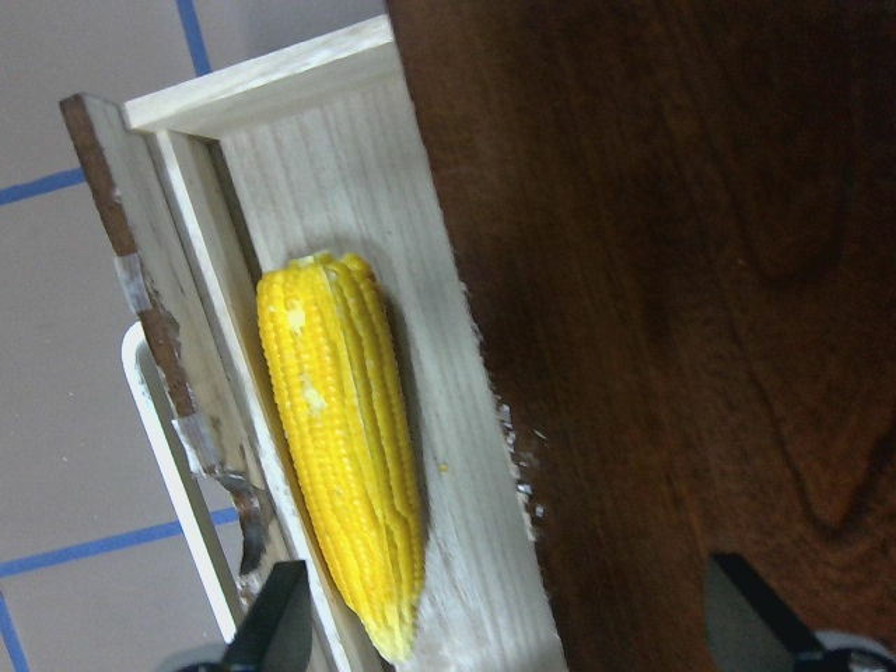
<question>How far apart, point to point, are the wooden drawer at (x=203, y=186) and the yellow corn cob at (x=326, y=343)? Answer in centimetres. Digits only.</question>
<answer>8.7</answer>
